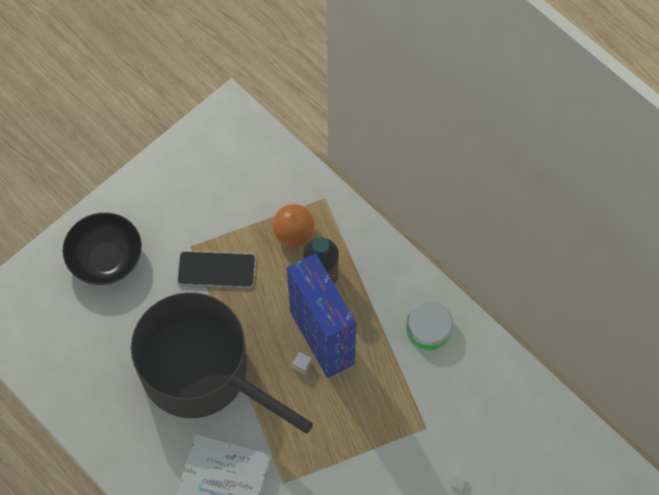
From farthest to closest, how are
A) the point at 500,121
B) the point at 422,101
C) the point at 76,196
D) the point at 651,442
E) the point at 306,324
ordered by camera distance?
the point at 76,196 > the point at 651,442 > the point at 422,101 > the point at 500,121 > the point at 306,324

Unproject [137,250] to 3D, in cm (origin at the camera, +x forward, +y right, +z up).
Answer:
(276.4, -35.7, -0.5)

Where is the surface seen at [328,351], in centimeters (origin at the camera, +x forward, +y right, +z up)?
(256.6, -0.2, -18.0)

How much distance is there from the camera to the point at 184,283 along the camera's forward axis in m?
2.76

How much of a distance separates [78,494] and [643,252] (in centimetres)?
141.0

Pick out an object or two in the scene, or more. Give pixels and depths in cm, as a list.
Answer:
- block [301,363]: 267.5 cm
- phone [216,270]: 277.0 cm

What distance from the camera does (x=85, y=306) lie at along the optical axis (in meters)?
2.75

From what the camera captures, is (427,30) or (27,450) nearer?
(427,30)

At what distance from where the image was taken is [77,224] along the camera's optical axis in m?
2.77

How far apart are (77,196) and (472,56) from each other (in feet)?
4.27

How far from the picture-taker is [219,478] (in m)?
2.58

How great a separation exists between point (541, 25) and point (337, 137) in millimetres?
1135

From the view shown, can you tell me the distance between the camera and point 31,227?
11.880 ft

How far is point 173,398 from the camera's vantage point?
2.56 meters

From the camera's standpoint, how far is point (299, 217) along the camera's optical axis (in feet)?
9.00

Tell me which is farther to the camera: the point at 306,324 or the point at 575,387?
the point at 575,387

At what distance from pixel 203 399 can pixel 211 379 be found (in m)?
0.12

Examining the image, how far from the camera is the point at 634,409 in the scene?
3.27 meters
